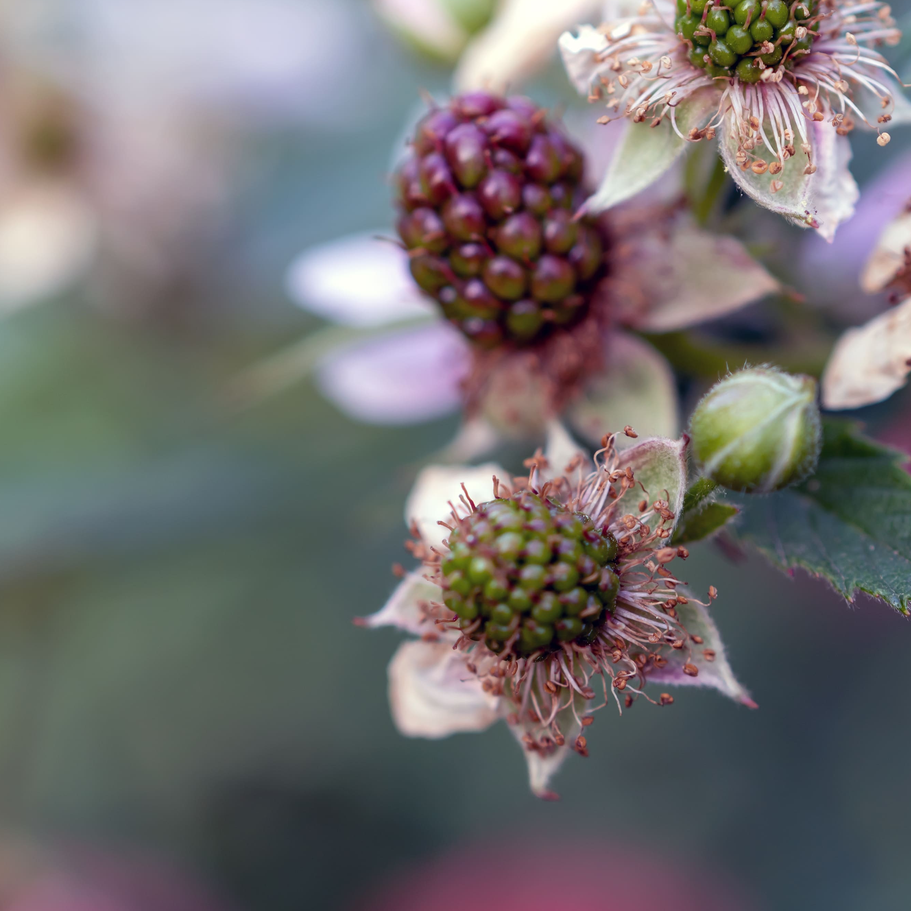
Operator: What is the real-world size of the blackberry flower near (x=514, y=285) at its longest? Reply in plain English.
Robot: close to 30 mm
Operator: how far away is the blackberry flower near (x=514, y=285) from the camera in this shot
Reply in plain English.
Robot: The camera is 112 mm from the blackberry flower near (x=514, y=285).
